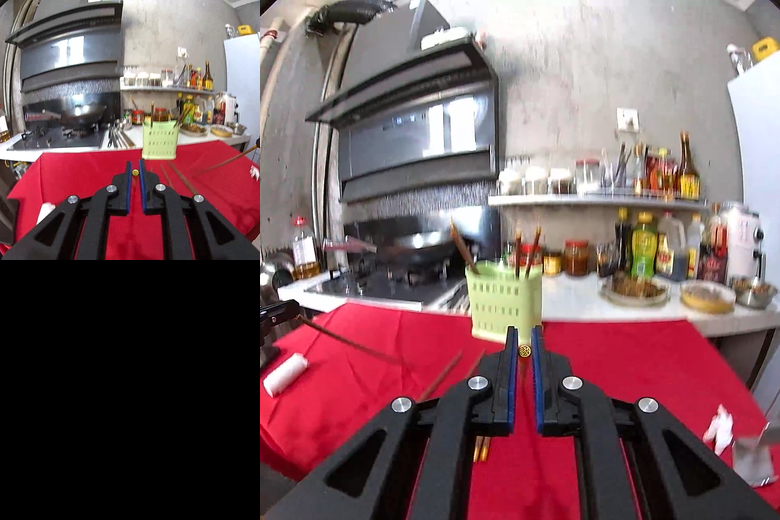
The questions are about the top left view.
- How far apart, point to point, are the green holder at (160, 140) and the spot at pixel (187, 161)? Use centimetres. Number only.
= 15
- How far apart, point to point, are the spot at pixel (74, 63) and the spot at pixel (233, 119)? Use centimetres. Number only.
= 140
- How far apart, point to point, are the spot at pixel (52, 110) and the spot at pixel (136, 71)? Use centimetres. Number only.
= 75
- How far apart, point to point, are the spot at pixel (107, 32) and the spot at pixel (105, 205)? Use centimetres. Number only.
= 100
